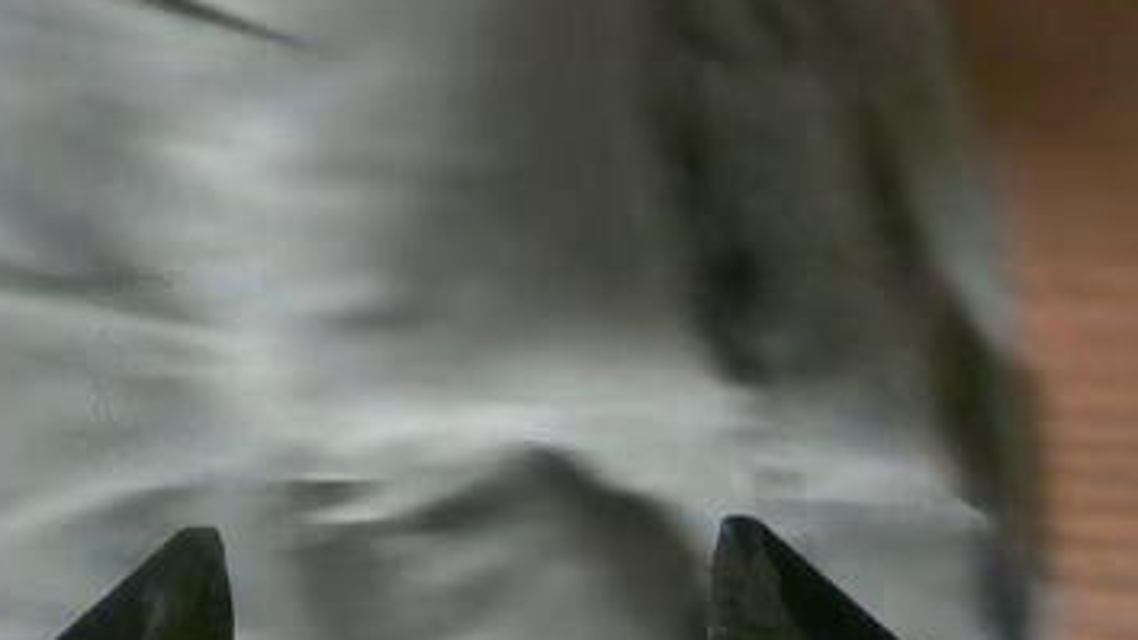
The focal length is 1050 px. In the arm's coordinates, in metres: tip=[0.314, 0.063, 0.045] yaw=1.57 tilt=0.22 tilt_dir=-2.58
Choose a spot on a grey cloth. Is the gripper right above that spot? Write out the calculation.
Grey cloth: at (204, 98)
Going straight down, the gripper lands at: (512, 376)
Error right in the picture ≈ -0.043 m
Error up in the picture ≈ 0.039 m
Picture right, in the arm's axes = (cos(yaw), sin(yaw)) = (cos(1.57), sin(1.57)) = (0.001, 1.000)
Picture up, in the arm's axes = (-sin(yaw), cos(yaw)) = (-1.000, 0.001)
Move = error right × picture right + error up × picture up = -0.043 × (0.001, 1.000) + 0.039 × (-1.000, 0.001) = (-0.039, -0.043) m
Goal = tip + move = (0.314, 0.063) + (-0.039, -0.043) = (0.275, 0.020) m
Length of the move = √((-0.039)² + (-0.043)²) = 0.058 m
Lined up (within 0.02 m)? 0.058 ≥ 0.02, so no
